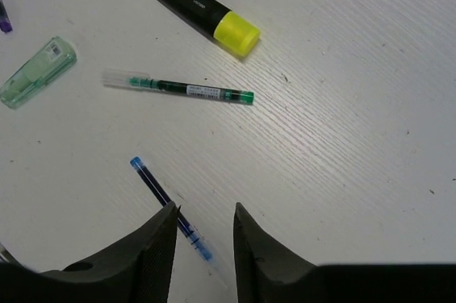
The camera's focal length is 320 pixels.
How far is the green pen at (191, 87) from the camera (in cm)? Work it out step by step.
True size ≈ 14.4 cm
Edge pixels: (102, 76), (253, 96)
Size in the image = √((253 − 102)² + (96 − 76)²) = 152 px
Distance from the camera = focal length × true size / size in the image = 320 × 14.4 / 152 = 30.3 cm
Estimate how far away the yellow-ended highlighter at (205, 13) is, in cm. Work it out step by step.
True size ≈ 2.7 cm
Edge pixels: (197, 26), (215, 0)
Size in the image = √((215 − 197)² + (26 − 0)²) = 32 px
Distance from the camera = focal length × true size / size in the image = 320 × 2.7 / 32 = 27.0 cm
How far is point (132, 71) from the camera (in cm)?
29.3
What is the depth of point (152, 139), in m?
0.289
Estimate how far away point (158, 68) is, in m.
0.290
